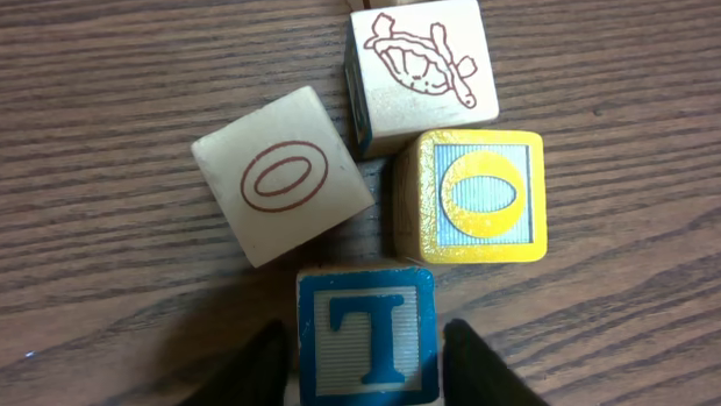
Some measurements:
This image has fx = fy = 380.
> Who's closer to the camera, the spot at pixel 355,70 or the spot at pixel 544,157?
spot at pixel 355,70
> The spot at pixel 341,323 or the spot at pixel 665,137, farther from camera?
spot at pixel 665,137
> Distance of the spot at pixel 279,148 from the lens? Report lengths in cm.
8.0
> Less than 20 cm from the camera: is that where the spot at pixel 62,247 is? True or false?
true
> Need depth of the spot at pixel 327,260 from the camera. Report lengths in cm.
11.0
